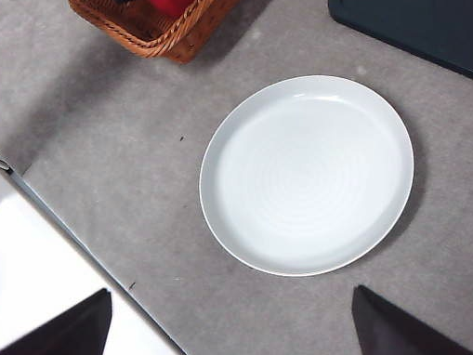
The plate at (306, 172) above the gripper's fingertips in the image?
Yes

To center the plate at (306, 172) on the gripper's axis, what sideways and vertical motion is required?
Right by 2.6 inches; down by 1.6 inches

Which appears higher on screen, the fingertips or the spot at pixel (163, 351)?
The fingertips

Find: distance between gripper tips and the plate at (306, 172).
Approximately 10.4 inches

